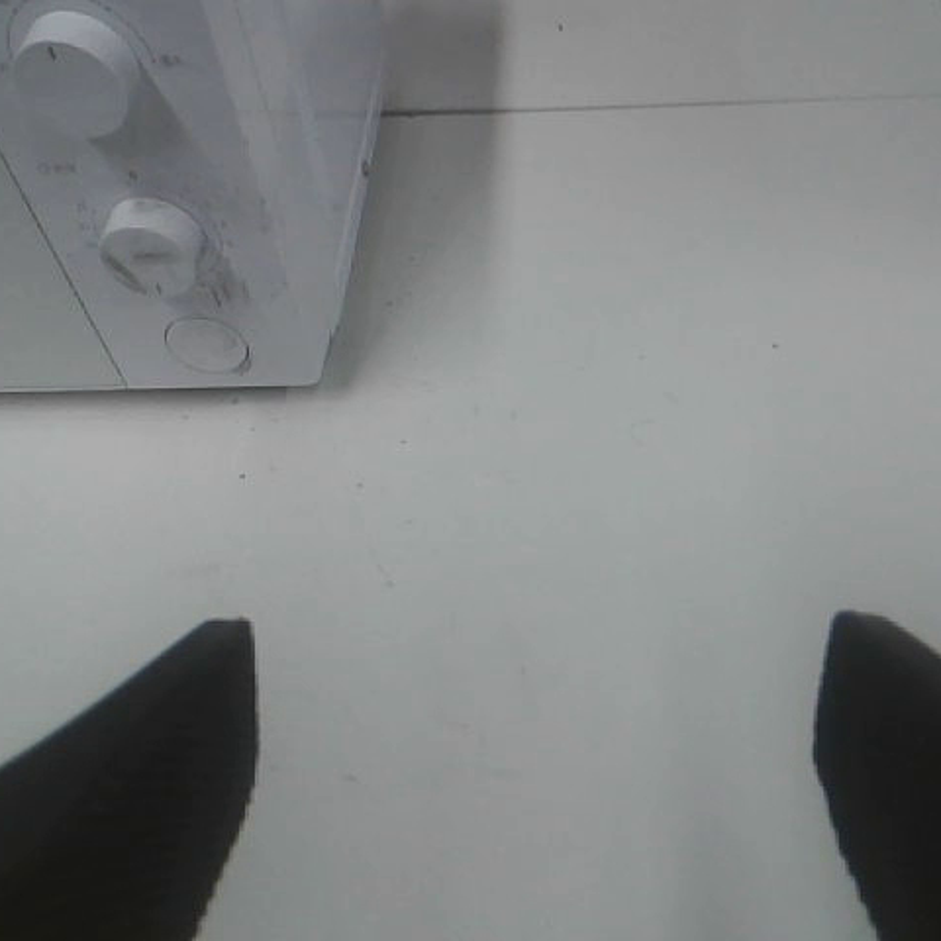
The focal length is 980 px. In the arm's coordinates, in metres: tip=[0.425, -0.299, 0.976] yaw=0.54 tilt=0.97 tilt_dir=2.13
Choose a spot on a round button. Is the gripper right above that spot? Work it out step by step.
Round button: pixel (208, 346)
Spot straight below the gripper: below the image
Gap right in the image ≈ -0.148 m
Gap up in the image ≈ 0.241 m
Image right, in the arm's axes = (cos(yaw), sin(yaw)) = (cos(0.54), sin(0.54)) = (0.858, 0.514)
Image up, in the arm's axes = (-sin(yaw), cos(yaw)) = (-0.514, 0.858)
Move = gap right · image right + gap up · image up = -0.148 · (0.858, 0.514) + 0.241 · (-0.514, 0.858) = (-0.251, 0.131) m
New position = tip + move = (0.425, -0.299) + (-0.251, 0.131) = (0.174, -0.168) m
Distance to move = √((-0.251)² + 0.131²) = 0.283 m
Lined up (within 0.02 m)? 0.283 ≥ 0.02, so no
